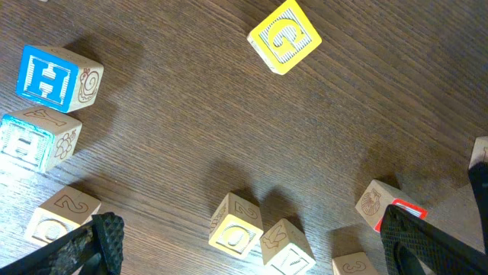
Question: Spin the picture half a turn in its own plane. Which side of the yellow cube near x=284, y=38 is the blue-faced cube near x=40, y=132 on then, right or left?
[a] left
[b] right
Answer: [b] right

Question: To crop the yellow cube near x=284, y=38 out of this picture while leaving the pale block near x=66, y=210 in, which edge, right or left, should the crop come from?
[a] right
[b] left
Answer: [a] right

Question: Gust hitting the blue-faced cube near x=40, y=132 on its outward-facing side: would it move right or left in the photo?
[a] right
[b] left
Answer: [a] right

